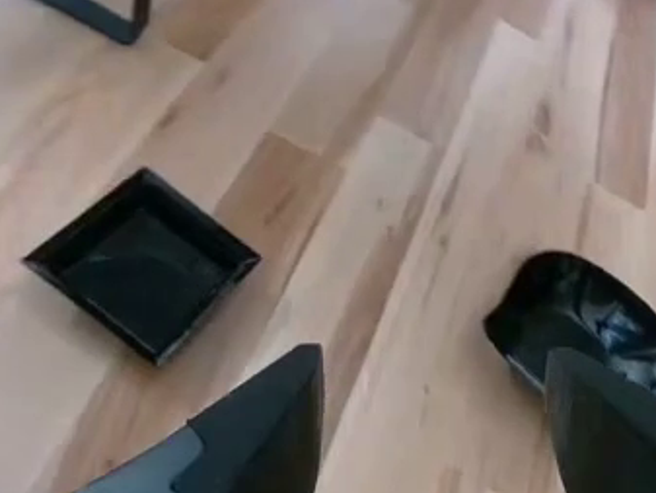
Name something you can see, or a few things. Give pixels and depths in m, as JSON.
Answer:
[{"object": "square plate", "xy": [143, 265], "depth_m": 0.257}, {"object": "rounded plate", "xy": [581, 322], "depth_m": 0.281}]

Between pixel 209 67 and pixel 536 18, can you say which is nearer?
pixel 209 67

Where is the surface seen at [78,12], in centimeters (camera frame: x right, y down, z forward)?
(-11.8, -11.1, 31.7)

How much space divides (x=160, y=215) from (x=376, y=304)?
0.329 ft

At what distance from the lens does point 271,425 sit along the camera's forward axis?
7.4 cm

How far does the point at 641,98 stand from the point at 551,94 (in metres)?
0.09

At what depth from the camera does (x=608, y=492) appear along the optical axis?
79 millimetres

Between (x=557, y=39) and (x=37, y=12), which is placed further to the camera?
(x=557, y=39)

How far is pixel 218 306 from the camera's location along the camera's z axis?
262 millimetres

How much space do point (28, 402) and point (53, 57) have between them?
0.16m

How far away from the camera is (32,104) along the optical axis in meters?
0.28

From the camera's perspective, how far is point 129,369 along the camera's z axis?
0.786 ft

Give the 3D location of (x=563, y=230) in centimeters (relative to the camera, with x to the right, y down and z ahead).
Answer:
(13.4, -0.9, 34.8)

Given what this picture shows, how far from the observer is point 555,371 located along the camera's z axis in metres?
0.10

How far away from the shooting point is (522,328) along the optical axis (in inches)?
10.67

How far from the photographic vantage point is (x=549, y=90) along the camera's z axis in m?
0.41

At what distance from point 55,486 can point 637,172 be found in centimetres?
36.8

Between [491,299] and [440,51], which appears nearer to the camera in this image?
[491,299]
